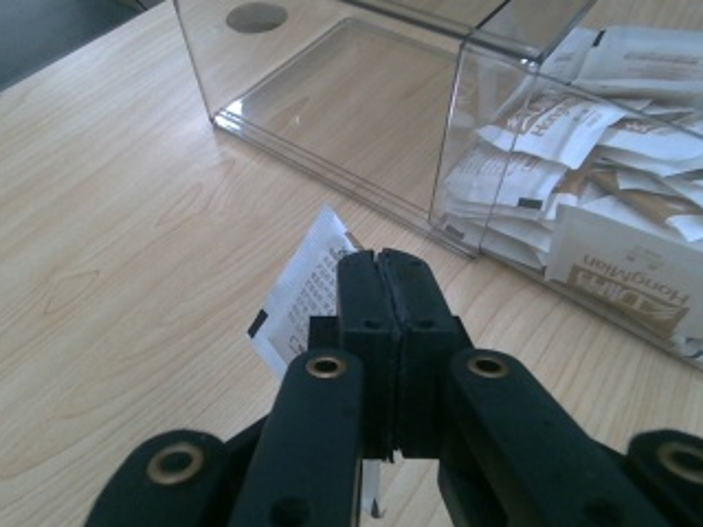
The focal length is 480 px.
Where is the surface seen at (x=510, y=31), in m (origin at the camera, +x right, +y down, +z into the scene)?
(0.054, -0.079, 0.164)

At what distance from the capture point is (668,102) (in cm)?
22.0

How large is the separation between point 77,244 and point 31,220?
0.037m

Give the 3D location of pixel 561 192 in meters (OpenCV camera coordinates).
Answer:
(0.087, -0.030, 0.203)

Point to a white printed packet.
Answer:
(304, 282)

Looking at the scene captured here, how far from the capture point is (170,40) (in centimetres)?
36.0

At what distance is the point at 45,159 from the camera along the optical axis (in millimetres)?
285

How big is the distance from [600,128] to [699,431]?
0.420 ft

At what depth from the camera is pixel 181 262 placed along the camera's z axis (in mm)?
239

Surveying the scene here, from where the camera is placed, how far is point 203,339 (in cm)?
21.5

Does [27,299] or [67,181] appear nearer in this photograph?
[27,299]

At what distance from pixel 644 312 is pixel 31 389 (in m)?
0.262

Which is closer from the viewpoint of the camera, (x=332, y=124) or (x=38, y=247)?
(x=38, y=247)

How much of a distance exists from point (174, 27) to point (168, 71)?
6.1cm

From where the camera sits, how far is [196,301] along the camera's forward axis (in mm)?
226

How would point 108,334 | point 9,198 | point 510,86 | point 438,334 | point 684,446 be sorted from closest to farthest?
point 684,446
point 438,334
point 510,86
point 108,334
point 9,198

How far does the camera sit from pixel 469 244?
0.761 feet

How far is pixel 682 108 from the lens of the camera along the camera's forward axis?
21.7 centimetres
